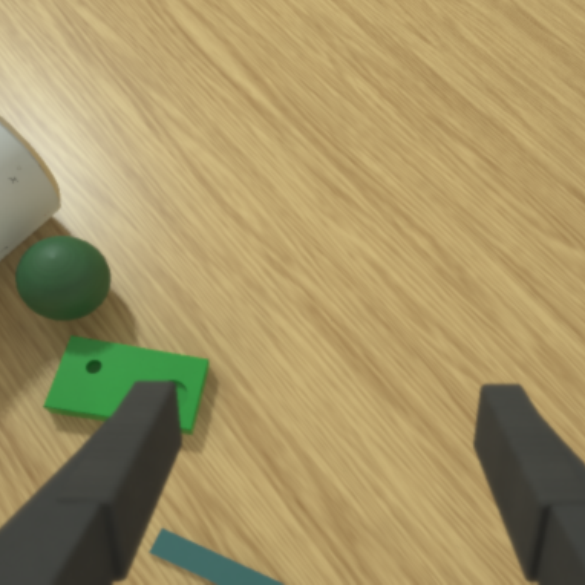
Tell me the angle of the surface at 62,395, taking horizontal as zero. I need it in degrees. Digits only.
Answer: 0
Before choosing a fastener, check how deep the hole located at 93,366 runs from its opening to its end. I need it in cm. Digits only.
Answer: 0.5
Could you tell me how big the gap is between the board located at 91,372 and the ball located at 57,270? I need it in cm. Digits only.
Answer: 0.7
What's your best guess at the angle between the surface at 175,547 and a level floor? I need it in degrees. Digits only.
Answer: 0
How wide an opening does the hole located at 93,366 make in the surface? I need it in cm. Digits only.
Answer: 0.7
